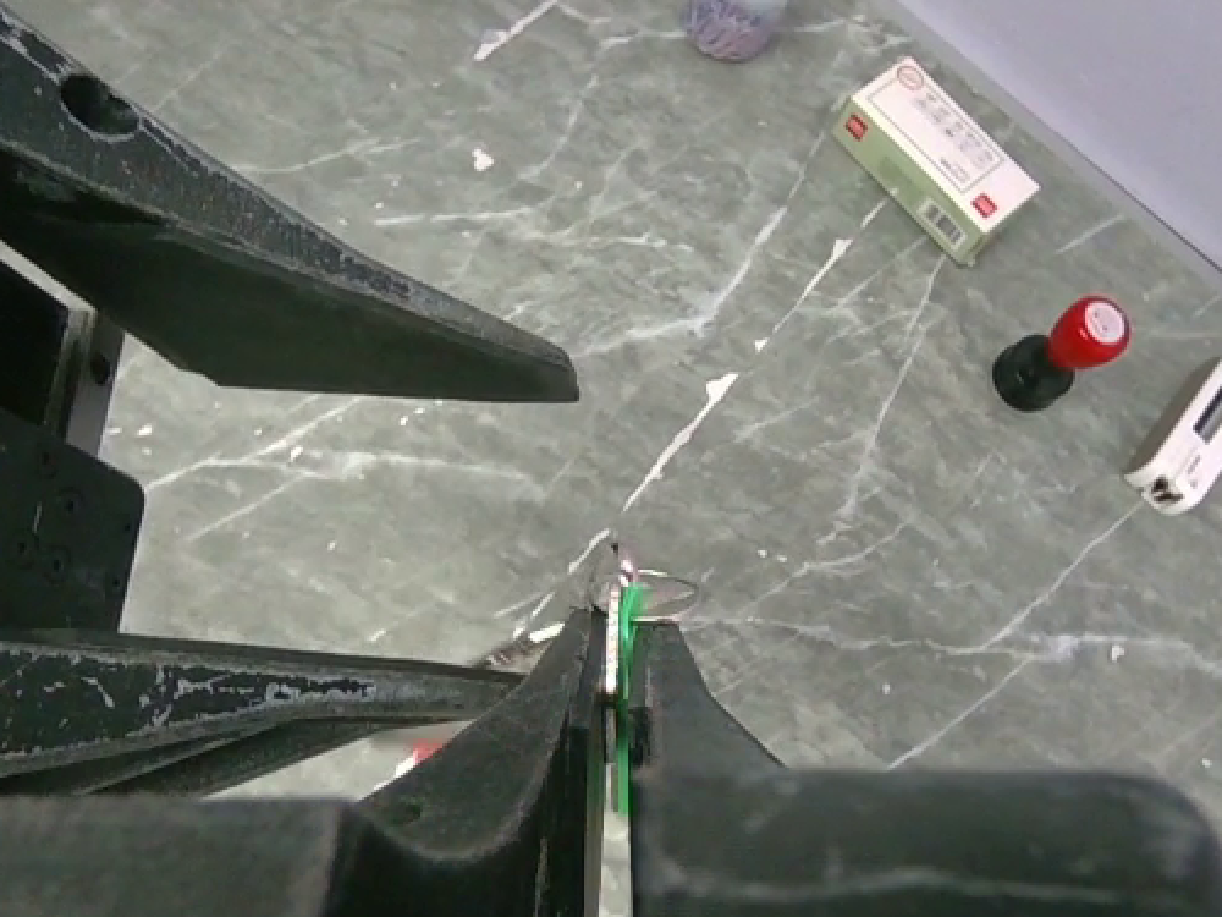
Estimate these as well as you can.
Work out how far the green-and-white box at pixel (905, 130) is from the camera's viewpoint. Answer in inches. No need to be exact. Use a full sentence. The distance from the camera to the green-and-white box at pixel (905, 130) is 21 in.
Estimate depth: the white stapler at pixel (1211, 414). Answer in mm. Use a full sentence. The depth of the white stapler at pixel (1211, 414) is 551 mm.
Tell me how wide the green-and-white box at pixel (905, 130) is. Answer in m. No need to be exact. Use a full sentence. The span of the green-and-white box at pixel (905, 130) from edge to edge is 0.06 m.
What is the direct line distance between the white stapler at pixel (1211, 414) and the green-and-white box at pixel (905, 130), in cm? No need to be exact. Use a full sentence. The green-and-white box at pixel (905, 130) lies at a distance from the white stapler at pixel (1211, 414) of about 24 cm.
